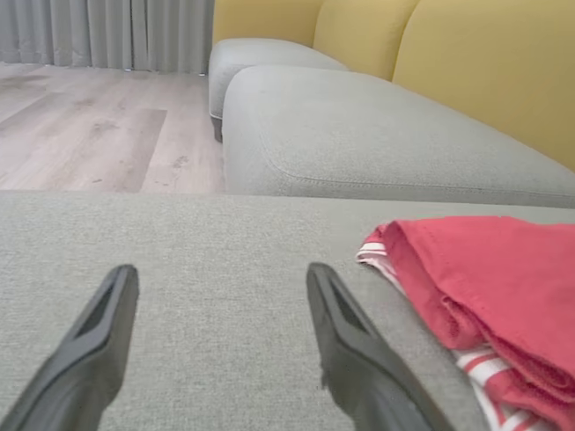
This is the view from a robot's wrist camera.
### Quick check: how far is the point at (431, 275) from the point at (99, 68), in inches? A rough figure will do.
Just about 144 in.

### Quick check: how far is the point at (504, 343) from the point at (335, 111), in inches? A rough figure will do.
Just about 28 in.

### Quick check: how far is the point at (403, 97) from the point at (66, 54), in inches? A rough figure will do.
Just about 121 in.

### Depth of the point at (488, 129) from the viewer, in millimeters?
Looks like 968 mm.

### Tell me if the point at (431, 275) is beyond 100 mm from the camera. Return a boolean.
true

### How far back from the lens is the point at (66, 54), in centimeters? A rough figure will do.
Looks like 325 cm.

